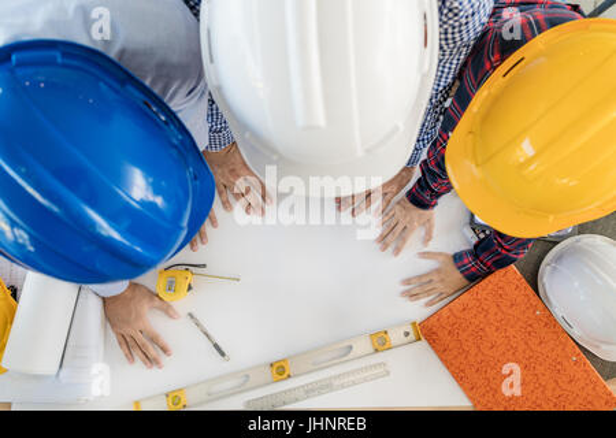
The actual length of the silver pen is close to 13.2 cm.
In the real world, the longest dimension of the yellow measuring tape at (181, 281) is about 17.4 cm.
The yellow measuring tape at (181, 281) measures 6.7 cm across.
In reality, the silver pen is 1.0 cm wide.
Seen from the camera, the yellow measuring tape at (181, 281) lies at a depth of 94.7 cm.
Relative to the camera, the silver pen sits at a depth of 95.4 cm.
